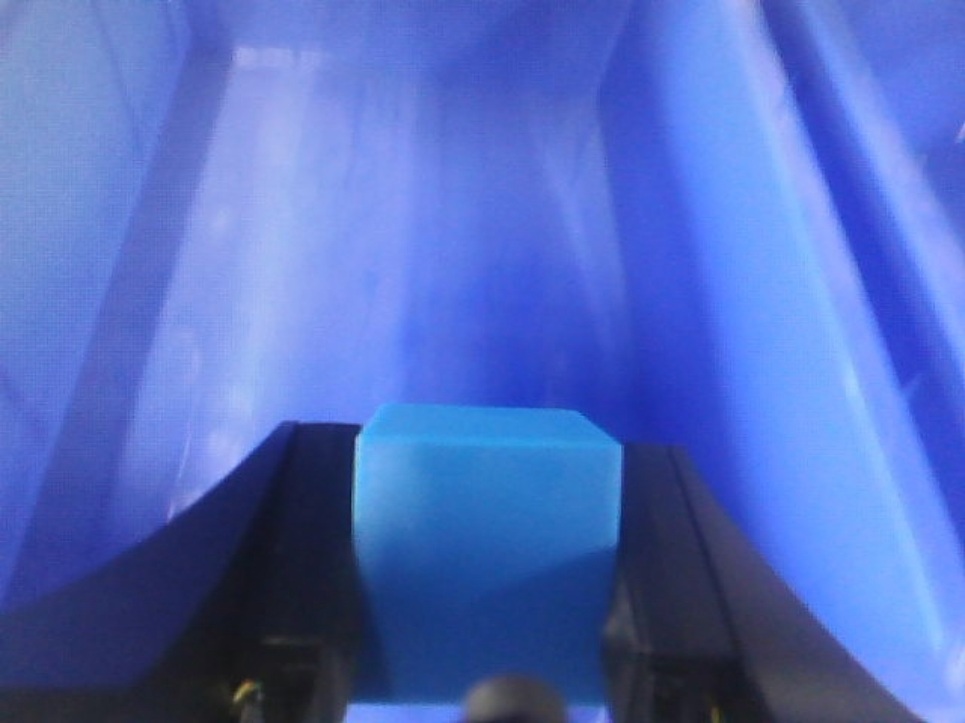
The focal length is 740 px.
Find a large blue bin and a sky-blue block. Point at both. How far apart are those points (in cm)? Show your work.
Large blue bin: pixel (671, 219), depth ≈ 42.4 cm
Sky-blue block: pixel (487, 512), depth ≈ 8.8 cm
Difference across the image ≈ 14.2 cm
Depth difference = 42.4 - 8.8 = 33.6 cm
Total distance = √(difference across the image² + depth difference²) = √(14.2² + 33.6²) = 36.5 cm
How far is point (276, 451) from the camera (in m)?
0.097
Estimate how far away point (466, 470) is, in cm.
8.7
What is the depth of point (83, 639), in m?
0.060
